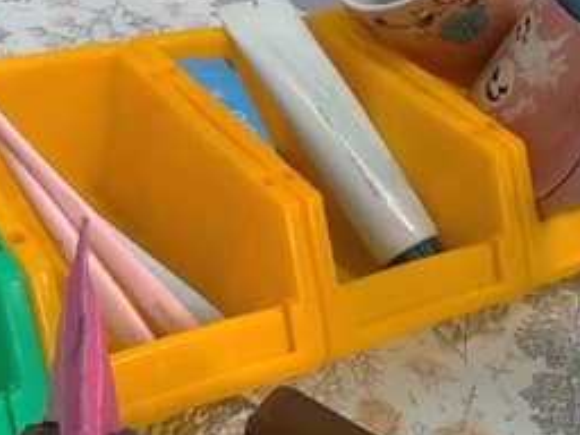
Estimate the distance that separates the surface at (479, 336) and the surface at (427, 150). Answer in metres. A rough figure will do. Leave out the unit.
0.09
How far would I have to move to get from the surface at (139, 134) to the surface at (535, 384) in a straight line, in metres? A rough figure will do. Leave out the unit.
0.21
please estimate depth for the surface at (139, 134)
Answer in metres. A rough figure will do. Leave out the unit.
0.46
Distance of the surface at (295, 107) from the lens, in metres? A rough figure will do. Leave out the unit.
0.49
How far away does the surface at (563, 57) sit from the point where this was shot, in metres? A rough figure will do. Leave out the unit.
0.47
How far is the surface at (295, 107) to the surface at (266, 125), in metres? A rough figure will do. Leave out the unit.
0.02
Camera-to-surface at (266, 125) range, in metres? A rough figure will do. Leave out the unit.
0.50
